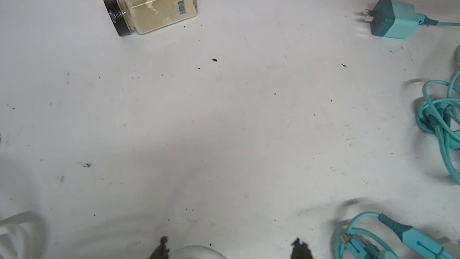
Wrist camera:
**Question:** If I poke the right side of the teal plug, as seen in the image, does it move closer to the jar?
**Answer:** yes

**Question:** Would sliding the teal plug a little rightward in the image bring it nearer to the jar?
**Answer:** no

